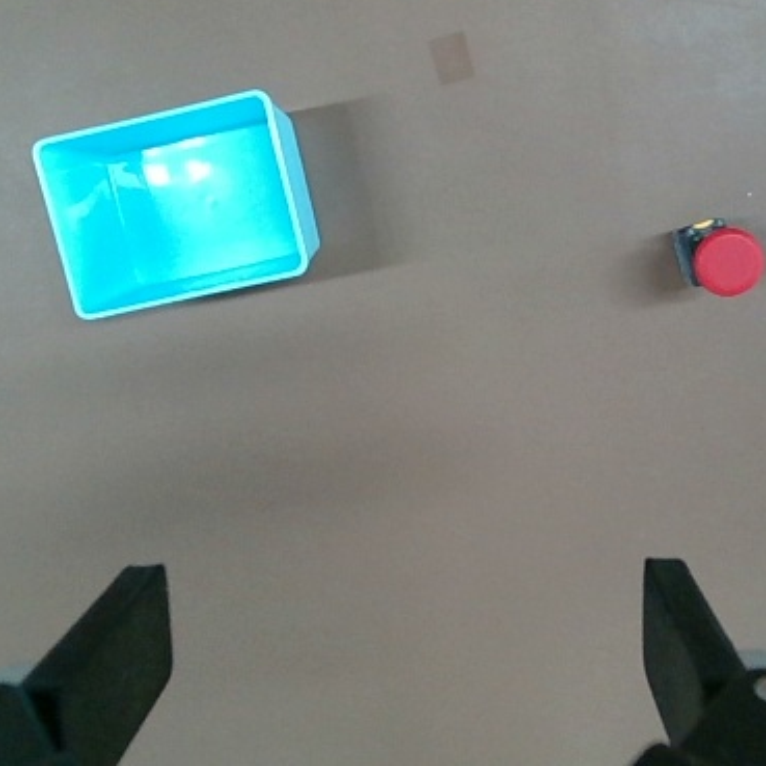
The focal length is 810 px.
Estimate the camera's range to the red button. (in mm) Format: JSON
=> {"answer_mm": 447}
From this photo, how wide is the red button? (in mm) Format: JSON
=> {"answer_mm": 39}
